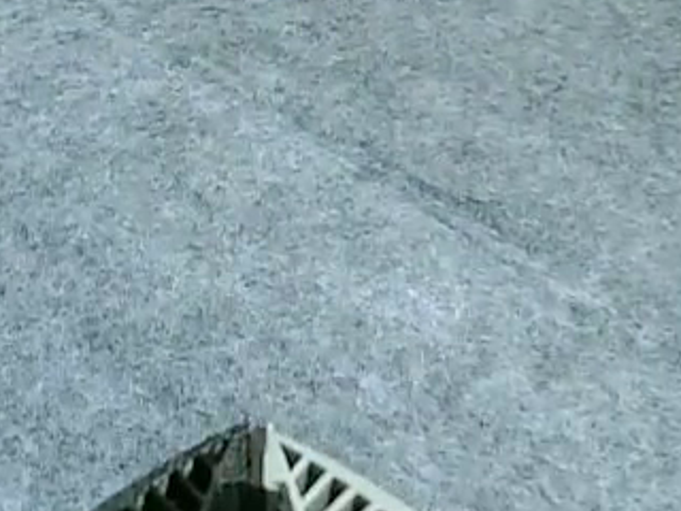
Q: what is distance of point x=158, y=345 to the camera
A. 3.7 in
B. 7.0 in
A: B. 7.0 in
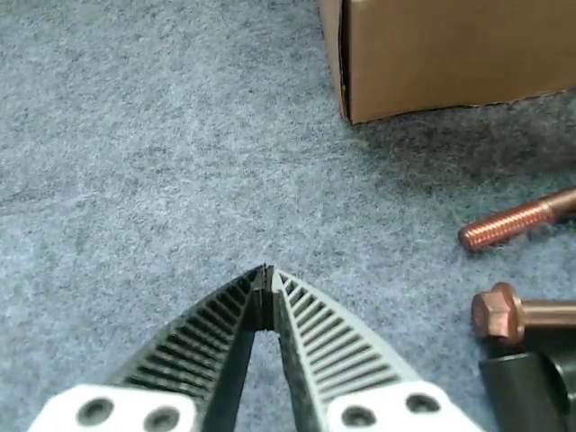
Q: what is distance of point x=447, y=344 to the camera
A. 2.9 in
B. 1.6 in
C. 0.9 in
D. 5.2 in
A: D. 5.2 in
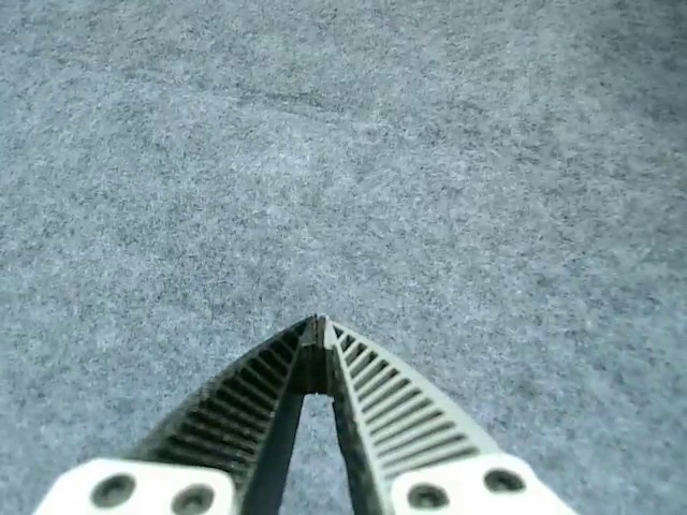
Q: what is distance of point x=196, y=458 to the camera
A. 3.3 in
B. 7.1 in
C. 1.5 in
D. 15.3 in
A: A. 3.3 in
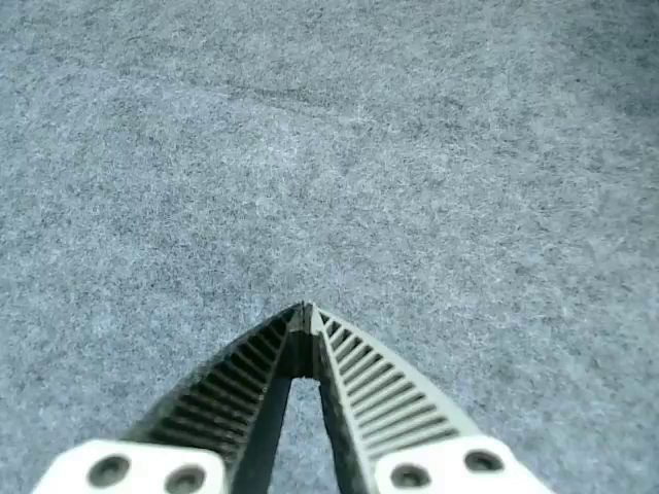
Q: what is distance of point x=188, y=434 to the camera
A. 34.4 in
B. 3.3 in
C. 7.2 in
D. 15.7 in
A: B. 3.3 in
